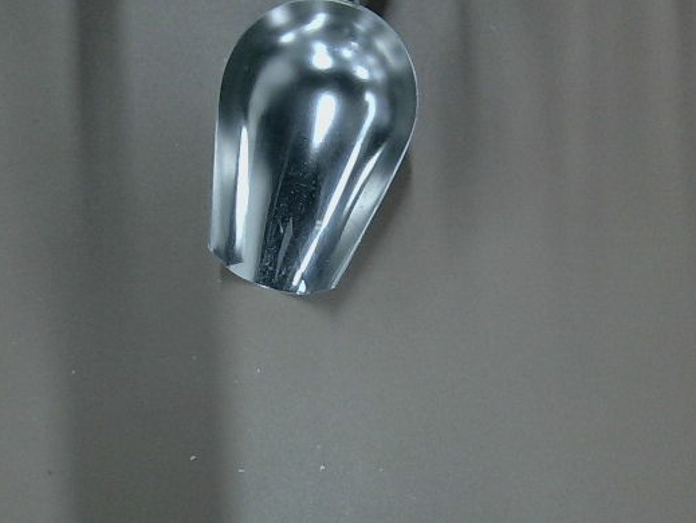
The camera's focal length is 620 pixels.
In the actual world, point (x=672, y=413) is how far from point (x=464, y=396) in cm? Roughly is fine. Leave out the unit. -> 12
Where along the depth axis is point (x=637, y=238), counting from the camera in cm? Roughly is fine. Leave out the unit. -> 35
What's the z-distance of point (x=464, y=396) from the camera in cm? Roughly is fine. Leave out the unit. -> 34
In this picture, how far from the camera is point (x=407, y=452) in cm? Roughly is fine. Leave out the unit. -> 34
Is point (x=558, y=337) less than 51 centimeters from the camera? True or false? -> true
